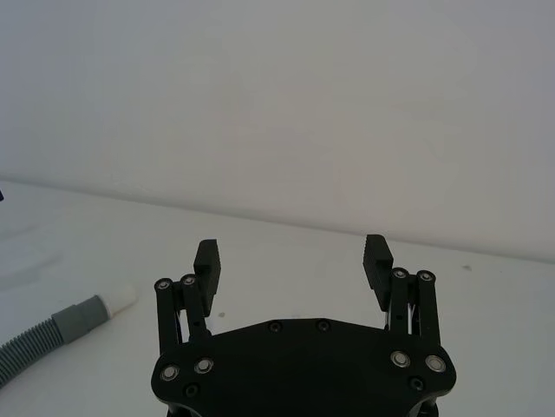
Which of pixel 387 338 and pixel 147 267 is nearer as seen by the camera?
pixel 387 338

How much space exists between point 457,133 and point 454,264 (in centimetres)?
16.4

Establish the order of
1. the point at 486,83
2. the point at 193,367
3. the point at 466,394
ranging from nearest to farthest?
1. the point at 193,367
2. the point at 466,394
3. the point at 486,83

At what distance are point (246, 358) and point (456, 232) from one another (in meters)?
0.452

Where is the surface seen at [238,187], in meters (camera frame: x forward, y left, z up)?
(0.522, 0.063, 0.033)

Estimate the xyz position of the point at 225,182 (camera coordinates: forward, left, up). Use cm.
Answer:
(52.5, 8.3, 3.9)

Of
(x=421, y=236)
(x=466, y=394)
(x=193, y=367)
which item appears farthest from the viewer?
(x=421, y=236)

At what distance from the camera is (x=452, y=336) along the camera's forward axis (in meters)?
0.336

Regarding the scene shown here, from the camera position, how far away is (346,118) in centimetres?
42.4

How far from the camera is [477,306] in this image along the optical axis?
371 millimetres

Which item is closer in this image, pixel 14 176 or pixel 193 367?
pixel 193 367

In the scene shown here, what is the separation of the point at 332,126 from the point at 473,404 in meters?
0.321

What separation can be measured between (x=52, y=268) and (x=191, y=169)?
227mm

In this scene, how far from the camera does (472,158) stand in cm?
41.8

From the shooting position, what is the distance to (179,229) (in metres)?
0.501

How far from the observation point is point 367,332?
4.52 inches

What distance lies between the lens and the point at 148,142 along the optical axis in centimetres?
53.2

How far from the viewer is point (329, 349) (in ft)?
0.357

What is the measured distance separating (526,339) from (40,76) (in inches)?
27.66

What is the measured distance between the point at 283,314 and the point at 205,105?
0.299 m

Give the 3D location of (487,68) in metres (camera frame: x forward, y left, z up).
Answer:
(0.367, -0.227, 0.152)

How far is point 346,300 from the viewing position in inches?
14.88

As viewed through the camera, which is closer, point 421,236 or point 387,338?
point 387,338
